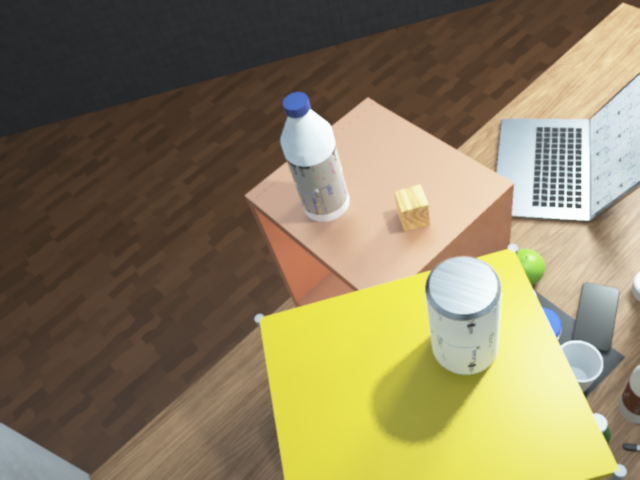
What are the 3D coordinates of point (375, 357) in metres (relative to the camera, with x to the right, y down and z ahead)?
(0.058, 0.123, 0.668)

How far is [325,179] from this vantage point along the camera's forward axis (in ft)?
2.639

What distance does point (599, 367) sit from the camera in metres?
1.202

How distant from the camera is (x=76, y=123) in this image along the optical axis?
3.480 meters

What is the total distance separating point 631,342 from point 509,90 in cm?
192.9

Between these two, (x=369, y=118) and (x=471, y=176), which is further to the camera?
(x=369, y=118)

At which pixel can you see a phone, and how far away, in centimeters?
(596, 316), 133.6 centimeters

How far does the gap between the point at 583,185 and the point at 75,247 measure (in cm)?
226.6

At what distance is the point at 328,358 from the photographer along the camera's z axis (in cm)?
67.8

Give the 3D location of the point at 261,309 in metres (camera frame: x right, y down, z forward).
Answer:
(-0.234, 0.278, 2.548)

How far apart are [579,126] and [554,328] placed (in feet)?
2.173

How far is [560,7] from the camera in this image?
10.664 feet

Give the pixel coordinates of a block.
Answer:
[412, 208]

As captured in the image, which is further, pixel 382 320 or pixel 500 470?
pixel 382 320

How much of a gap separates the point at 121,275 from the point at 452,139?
1591mm

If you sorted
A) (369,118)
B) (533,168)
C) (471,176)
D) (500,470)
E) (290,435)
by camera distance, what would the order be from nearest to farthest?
1. (500,470)
2. (290,435)
3. (471,176)
4. (369,118)
5. (533,168)

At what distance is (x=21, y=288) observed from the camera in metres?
2.864

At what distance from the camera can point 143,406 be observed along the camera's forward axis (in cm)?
240.1

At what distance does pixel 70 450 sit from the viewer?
92.72 inches
